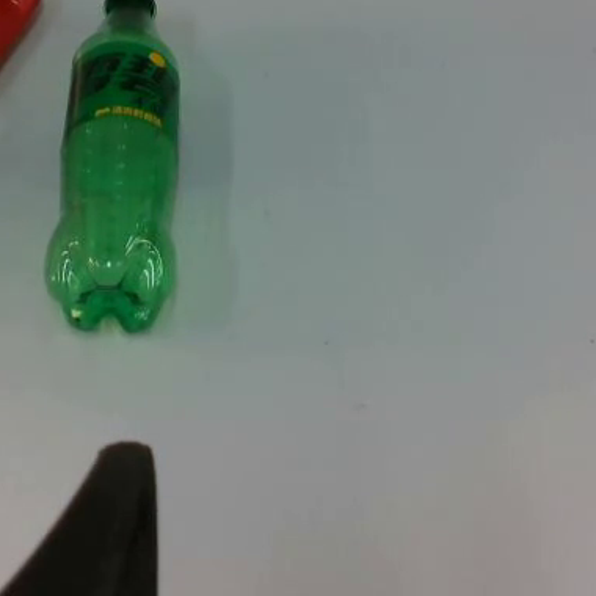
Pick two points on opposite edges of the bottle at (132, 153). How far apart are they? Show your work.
Physical span ~ 5.8 cm
Edge pixels: (62, 152), (176, 155)
Span in the image = sqrt((176 - 62)**2 + (155 - 152)**2) = 114 px
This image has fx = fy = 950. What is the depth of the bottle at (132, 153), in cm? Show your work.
Depth = focal length * physical span / span in the image = 950 * 5.8 / 114 = 48.3 cm
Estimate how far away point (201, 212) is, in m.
0.518
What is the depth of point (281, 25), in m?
0.618
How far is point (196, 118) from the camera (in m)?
0.565
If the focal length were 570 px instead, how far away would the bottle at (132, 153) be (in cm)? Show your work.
Depth = focal length * physical span / span in the image = 570 * 5.8 / 114 = 29.0 cm
